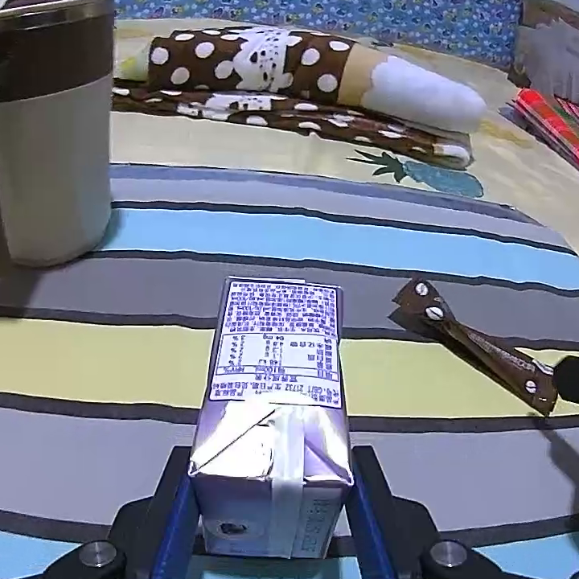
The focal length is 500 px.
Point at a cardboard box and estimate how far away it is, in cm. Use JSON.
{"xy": [270, 473], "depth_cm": 10.4}
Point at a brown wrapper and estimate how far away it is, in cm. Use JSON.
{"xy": [524, 375], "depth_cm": 21.0}
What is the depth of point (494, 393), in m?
0.210
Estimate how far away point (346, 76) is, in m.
0.567
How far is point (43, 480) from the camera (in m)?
0.154
